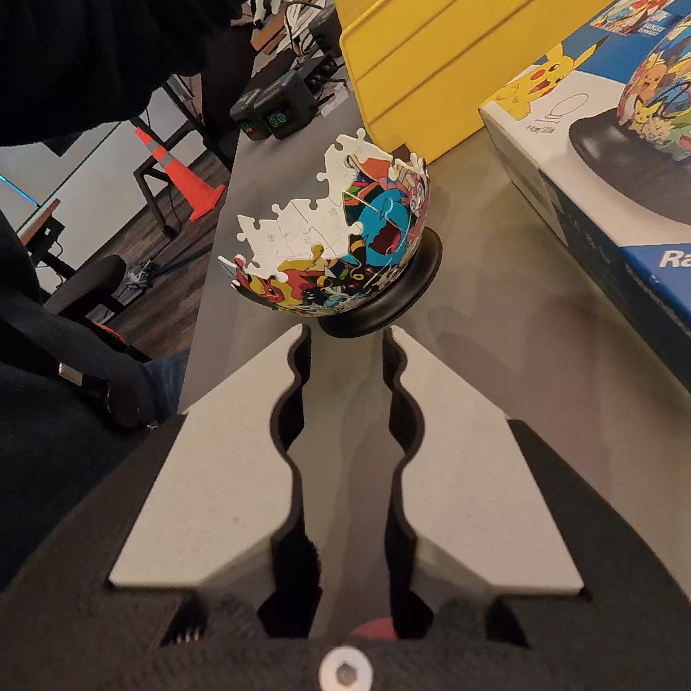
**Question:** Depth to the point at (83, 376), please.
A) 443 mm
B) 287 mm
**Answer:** B

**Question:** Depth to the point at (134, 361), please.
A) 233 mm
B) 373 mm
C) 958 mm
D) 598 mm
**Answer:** B

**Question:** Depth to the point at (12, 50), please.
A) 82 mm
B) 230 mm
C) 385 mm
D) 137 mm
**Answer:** C

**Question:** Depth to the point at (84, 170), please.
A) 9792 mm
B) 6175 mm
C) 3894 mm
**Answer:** C

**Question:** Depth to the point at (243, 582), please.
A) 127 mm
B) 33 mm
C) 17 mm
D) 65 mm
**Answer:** D

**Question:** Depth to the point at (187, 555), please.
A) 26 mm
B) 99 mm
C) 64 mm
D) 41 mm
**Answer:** C

